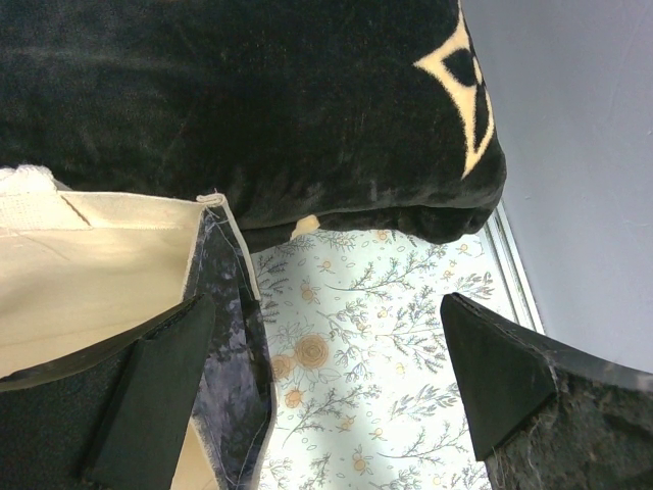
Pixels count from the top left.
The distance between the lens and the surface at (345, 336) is 0.47 m.
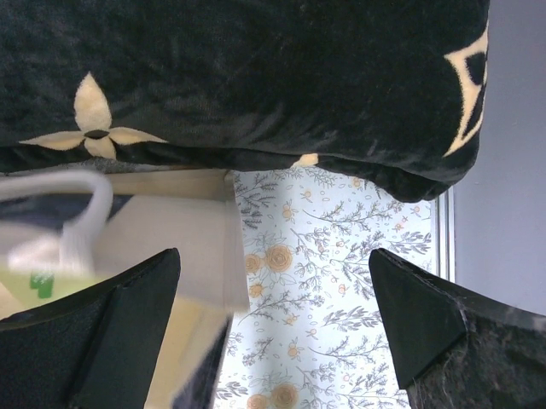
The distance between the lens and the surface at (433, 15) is 0.28 m.
